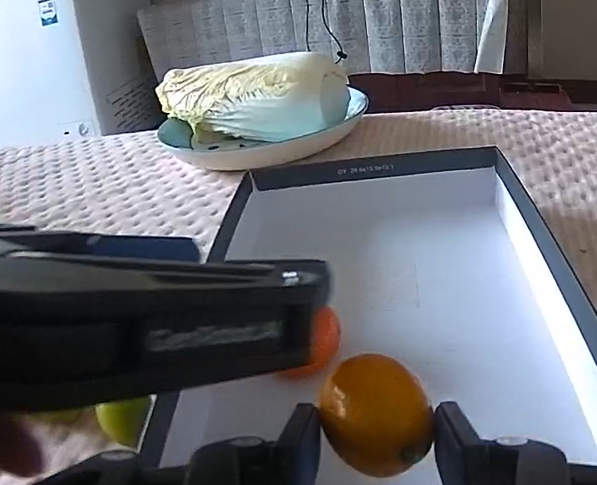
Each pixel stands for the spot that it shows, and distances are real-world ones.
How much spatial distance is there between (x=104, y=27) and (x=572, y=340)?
6.508 ft

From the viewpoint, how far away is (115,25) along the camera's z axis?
1.944m

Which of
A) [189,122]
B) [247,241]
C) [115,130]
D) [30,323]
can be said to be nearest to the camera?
[30,323]

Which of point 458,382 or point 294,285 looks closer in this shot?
point 294,285

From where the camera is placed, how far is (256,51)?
1.870 m

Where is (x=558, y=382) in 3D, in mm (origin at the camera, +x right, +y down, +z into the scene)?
(116, 63, 242)

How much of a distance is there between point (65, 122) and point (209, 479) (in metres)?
2.060

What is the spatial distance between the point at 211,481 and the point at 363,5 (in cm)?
180.0

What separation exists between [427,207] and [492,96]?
1520 mm

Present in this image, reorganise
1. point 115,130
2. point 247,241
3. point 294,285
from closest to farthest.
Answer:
point 294,285 → point 247,241 → point 115,130

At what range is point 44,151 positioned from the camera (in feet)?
2.270

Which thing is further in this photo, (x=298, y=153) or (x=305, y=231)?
(x=298, y=153)

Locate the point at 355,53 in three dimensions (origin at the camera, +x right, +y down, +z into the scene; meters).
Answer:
(0.169, -0.595, 1.793)

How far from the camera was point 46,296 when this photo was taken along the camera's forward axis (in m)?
0.088

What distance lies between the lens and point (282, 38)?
71.94 inches

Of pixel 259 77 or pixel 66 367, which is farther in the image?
pixel 259 77

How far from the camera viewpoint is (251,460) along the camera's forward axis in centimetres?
9.3

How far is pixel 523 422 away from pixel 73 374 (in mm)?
195

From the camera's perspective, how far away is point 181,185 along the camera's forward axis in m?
0.515

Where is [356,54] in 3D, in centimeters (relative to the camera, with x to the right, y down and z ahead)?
(17.1, -59.2, 179.1)

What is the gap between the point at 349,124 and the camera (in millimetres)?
507

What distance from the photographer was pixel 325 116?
0.515 m

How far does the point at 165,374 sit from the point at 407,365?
182 mm
